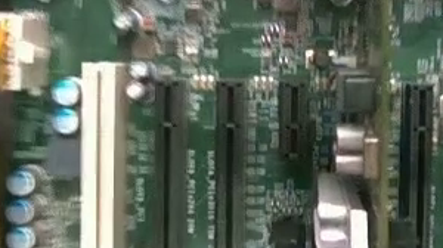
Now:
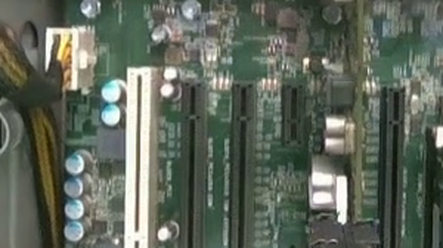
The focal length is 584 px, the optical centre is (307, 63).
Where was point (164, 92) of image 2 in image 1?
[132, 92]
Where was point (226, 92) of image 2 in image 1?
[210, 92]
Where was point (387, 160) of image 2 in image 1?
[411, 175]
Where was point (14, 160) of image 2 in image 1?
out of view
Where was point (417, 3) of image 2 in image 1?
out of view
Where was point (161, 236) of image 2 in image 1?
out of view
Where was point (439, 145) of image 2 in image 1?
out of view
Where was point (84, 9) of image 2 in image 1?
out of view
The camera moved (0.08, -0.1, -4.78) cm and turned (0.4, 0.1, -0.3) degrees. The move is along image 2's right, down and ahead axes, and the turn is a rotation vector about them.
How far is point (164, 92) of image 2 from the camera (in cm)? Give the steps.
In image 1: (132, 92)
Lens distortion: small
Without the rotation = (132, 92) rotated by (-0.4, -0.1, 0.3) degrees = (131, 95)
Parallax in x = 131 − 164 = -33 px
Pixels from centre = 131 − 307 = -176 px
Depth = (focal length × move right − pixels from centre × move ahead) ÷ parallax = (584 × 0.08 − (-176) × (-4.78)) ÷ (-33) = (46.72 − 841.28) ÷ (-33) = -794.56 ÷ (-33) = 24.1 cm
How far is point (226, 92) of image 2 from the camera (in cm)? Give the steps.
In image 1: (210, 92)
Lens distortion: small
Without the rotation = (210, 92) rotated by (-0.4, -0.1, 0.3) degrees = (209, 96)
Parallax in x = 209 − 226 = -17 px
Pixels from centre = 209 − 307 = -98 px
Depth = (focal length × move right − pixels from centre × move ahead) ÷ parallax = (584 × 0.08 − (-98) × (-4.78)) ÷ (-17) = (46.72 − 468.44) ÷ (-17) = -421.72 ÷ (-17) = 24.8 cm
